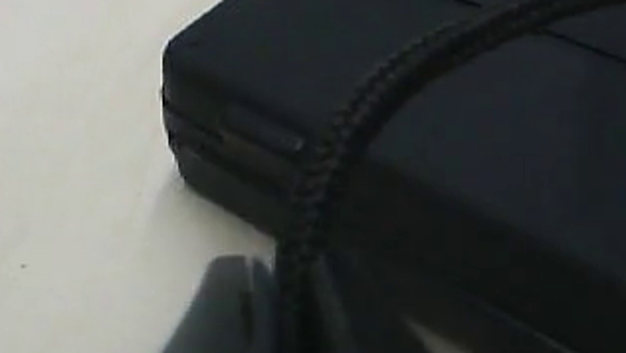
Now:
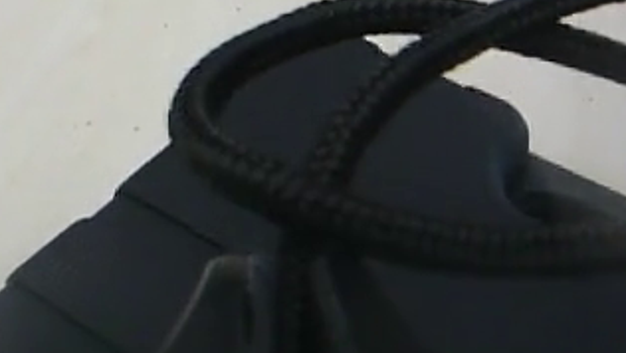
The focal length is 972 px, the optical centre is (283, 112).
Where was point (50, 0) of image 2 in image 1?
out of view
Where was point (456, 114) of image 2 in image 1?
out of view
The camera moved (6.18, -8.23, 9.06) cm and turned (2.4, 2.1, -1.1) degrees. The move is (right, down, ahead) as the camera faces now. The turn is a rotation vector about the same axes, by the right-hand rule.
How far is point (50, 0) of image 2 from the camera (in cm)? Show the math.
Same point in image 1: out of view, so can't triangulate
Depth ≈ 41.8 cm
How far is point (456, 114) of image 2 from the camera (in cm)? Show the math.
Same point in image 1: out of view, so can't triangulate
Depth ≈ 28.1 cm
